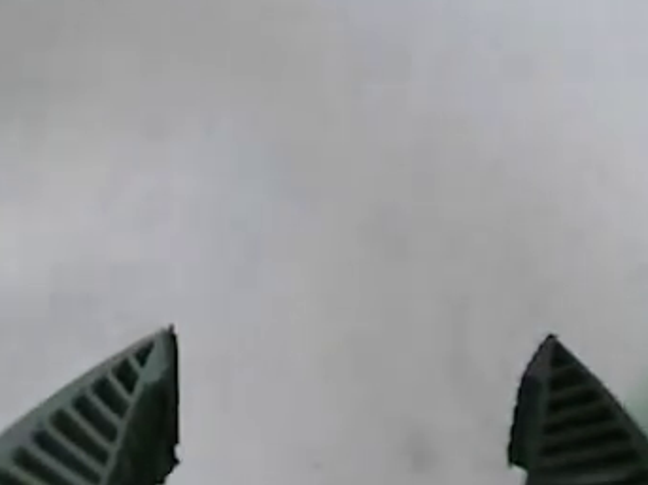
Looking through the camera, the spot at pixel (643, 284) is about 19 centimetres away.
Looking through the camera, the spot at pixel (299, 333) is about 17 centimetres away.
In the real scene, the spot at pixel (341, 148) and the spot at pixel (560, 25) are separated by 5 centimetres, point to point.
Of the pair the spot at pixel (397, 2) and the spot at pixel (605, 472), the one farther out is the spot at pixel (397, 2).
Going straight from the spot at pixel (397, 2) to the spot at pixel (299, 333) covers 7 centimetres.
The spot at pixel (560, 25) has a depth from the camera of 17 centimetres.
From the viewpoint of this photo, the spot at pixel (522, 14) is 17 centimetres away.
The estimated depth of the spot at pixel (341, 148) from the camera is 17 centimetres.
